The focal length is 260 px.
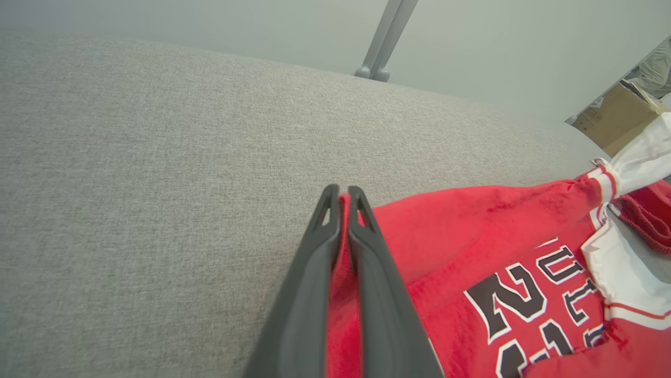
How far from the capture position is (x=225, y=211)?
0.515 feet

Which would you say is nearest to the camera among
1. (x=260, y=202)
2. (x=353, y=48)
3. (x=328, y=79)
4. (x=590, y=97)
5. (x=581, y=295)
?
(x=260, y=202)

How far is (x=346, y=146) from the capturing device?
227 mm

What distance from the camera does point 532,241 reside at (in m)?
0.210

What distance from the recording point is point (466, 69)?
27.37 inches

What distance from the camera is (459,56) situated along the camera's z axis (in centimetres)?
65.9

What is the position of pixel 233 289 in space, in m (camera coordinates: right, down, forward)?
(-0.055, 0.058, 0.134)

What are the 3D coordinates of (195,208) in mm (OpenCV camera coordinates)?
(-84, 17, 152)

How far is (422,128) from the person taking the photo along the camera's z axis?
11.29 inches

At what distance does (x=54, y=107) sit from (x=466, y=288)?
312mm

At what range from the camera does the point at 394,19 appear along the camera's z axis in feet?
1.794

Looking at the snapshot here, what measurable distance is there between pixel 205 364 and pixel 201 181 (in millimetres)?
102

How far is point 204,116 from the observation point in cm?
19.9

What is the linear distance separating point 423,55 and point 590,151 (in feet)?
1.331

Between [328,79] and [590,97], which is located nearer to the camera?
[328,79]

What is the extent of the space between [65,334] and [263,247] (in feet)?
0.309

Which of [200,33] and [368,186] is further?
[200,33]
